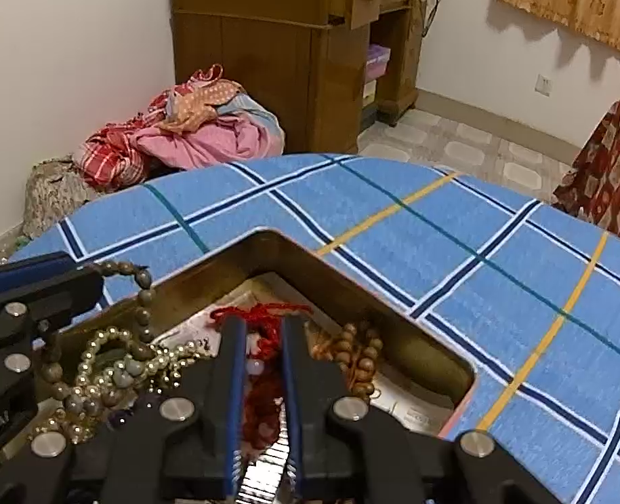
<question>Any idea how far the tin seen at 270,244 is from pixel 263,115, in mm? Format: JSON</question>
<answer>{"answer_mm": 998}</answer>
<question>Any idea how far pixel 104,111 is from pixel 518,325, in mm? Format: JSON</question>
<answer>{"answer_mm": 1235}</answer>
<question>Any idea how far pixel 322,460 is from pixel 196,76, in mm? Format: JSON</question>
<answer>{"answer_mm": 1238}</answer>
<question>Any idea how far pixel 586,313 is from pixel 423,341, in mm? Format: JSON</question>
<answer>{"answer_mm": 159}</answer>
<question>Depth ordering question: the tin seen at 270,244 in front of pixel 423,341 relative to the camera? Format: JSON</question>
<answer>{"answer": false}</answer>
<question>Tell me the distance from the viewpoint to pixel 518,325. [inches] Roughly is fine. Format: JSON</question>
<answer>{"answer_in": 10}</answer>
